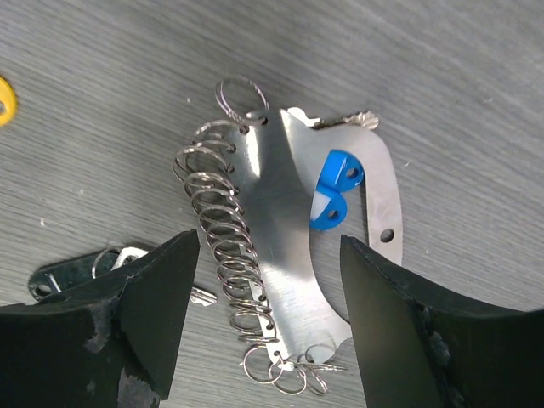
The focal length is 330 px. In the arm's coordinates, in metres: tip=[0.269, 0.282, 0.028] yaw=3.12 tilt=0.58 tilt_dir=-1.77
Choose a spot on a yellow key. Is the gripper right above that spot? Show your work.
Yellow key: pixel (8, 99)
Where the gripper would land: (264, 234)
Error right in the picture ≈ -0.099 m
Error up in the picture ≈ 0.061 m
Picture right, in the arm's axes = (cos(yaw), sin(yaw)) = (cos(3.12), sin(3.12)) = (-1.000, 0.022)
Picture up, in the arm's axes = (-sin(yaw), cos(yaw)) = (-0.022, -1.000)
Move = error right × picture right + error up × picture up = -0.099 × (-1.000, 0.022) + 0.061 × (-0.022, -1.000) = (0.098, -0.063) m
New position = tip + move = (0.269, 0.282) + (0.098, -0.063) = (0.367, 0.219) m
Length of the move = √(0.098² + (-0.063)²) = 0.117 m
Lined up (within 0.02 m)? 0.117 ≥ 0.02, so no
